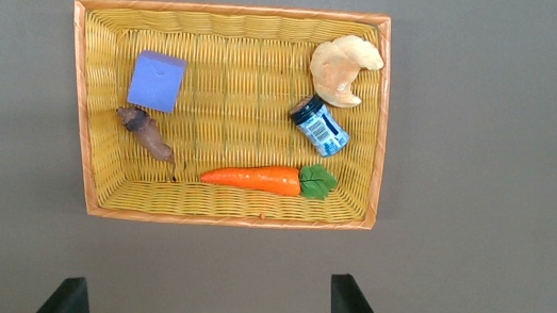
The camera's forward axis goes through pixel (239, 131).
Give the position of the orange carrot in the camera frame (x right, y up, z forward), in inches. (2.3, -2.7, 22.9)
